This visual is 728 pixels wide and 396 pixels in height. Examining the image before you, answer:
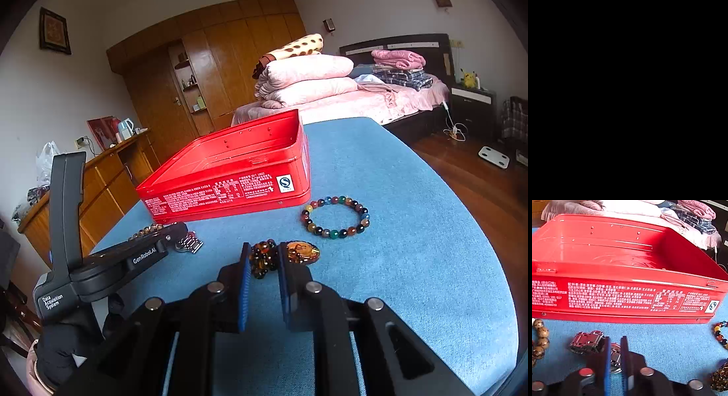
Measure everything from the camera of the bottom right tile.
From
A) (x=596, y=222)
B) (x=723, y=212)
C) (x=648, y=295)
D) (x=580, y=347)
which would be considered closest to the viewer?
(x=580, y=347)

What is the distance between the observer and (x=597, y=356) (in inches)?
3.60

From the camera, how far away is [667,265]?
0.318 meters

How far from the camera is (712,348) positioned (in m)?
0.165

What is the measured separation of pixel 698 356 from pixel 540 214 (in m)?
3.469

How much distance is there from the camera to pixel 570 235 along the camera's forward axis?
0.999ft

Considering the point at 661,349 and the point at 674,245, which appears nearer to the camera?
the point at 661,349

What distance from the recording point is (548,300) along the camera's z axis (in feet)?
0.445

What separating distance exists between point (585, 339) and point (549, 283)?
0.058 meters

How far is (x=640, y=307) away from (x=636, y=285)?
0.028 m

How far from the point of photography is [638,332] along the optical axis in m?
0.166

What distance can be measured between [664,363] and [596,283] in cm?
9.6

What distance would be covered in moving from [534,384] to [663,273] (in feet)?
0.416

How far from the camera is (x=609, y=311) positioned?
15.7 cm

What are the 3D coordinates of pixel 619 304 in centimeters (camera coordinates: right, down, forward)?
(-1.0, 0.7, 15.2)

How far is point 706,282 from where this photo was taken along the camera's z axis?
0.154m

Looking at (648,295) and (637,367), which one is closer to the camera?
(637,367)

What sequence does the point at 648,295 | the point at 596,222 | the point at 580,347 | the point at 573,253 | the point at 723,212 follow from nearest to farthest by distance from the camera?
1. the point at 580,347
2. the point at 648,295
3. the point at 573,253
4. the point at 596,222
5. the point at 723,212

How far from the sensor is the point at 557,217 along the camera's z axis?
9.92 inches

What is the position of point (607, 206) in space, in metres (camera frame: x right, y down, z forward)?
(-0.153, -0.659, 1.010)

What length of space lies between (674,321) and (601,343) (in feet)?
0.314

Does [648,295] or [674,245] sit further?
[674,245]

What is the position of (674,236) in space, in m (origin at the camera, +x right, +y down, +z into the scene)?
(0.096, -0.130, 0.311)
